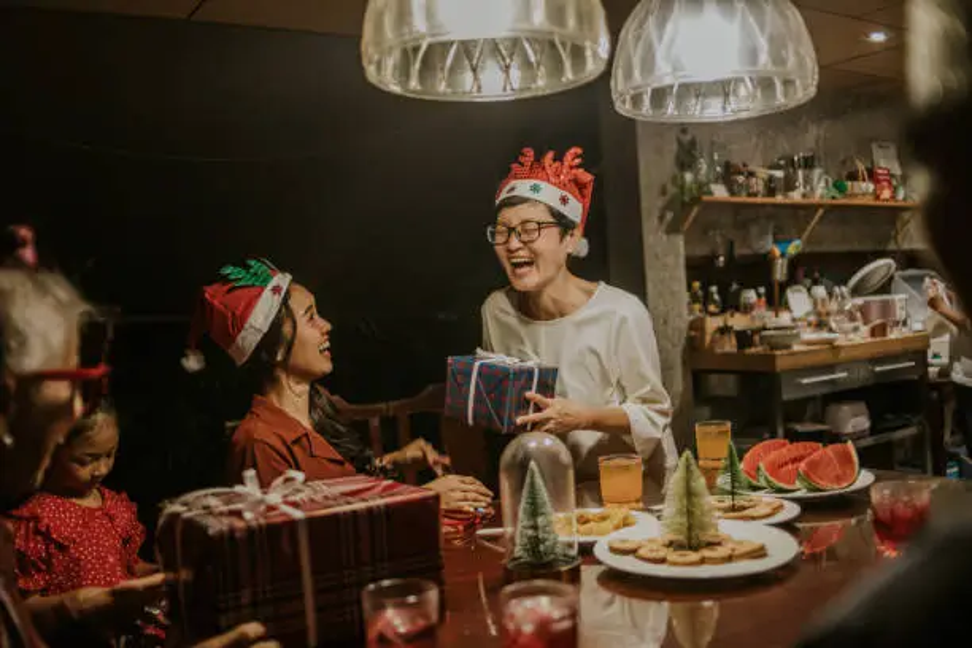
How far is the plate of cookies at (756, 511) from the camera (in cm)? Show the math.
Opposite edges: (711, 502), (800, 513)
Real size: about 18.1 cm
Apparent size = sqrt((800 - 711)^2 + (513 - 502)^2) = 90 px
Focal length: about 870 px
Depth = focal length * real size / apparent size = 870 * 18.1 / 90 = 175.0 cm
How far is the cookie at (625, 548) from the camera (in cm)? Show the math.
Opposite edges: (608, 546), (641, 546)
Real size: about 5.8 cm
Apparent size = 641 - 608 = 33 px
Depth = focal length * real size / apparent size = 870 * 5.8 / 33 = 152.9 cm
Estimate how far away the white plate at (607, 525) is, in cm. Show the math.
Opposite edges: (576, 525), (657, 521)
Real size: about 15.9 cm
Apparent size = sqrt((657 - 576)^2 + (525 - 521)^2) = 81 px
Depth = focal length * real size / apparent size = 870 * 15.9 / 81 = 170.8 cm
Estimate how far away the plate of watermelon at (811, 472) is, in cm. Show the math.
Opposite edges: (739, 467), (862, 470)
Real size: about 27.8 cm
Apparent size = sqrt((862 - 739)^2 + (470 - 467)^2) = 123 px
Depth = focal length * real size / apparent size = 870 * 27.8 / 123 = 196.6 cm
